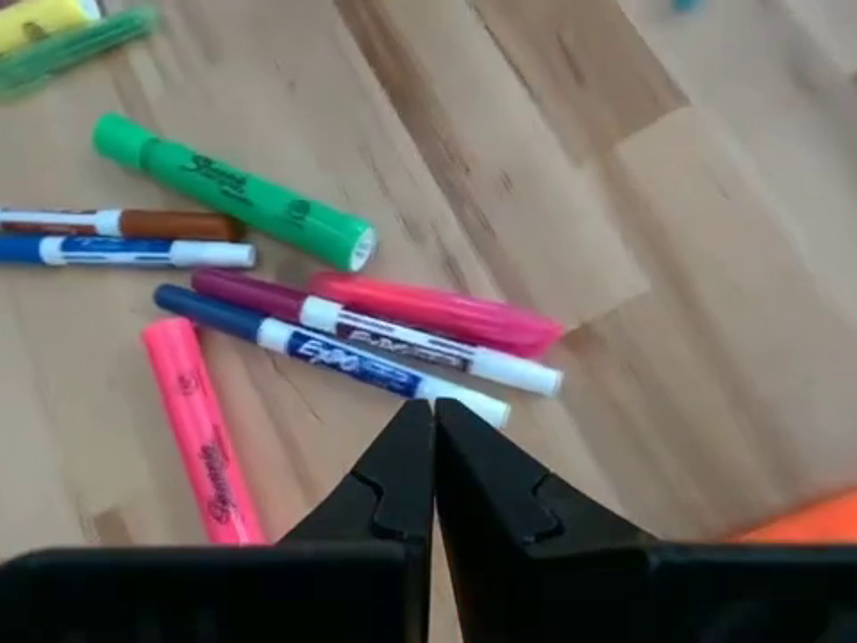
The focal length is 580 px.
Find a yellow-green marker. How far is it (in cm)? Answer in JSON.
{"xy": [325, 231], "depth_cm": 20.1}
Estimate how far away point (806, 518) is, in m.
0.166
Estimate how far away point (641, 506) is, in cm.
18.0
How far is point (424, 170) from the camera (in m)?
0.213
